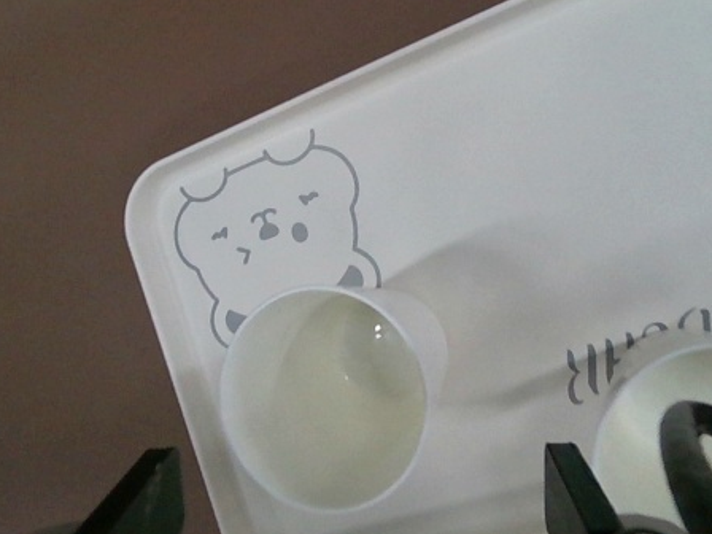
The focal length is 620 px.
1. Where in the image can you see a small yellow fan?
Not in view
2. Let me know the depth of the cup at (323, 394). (in millimeters) Number only.
287
3. what is distance of pixel (270, 161) to the camera
(in millimeters) Number only.
303
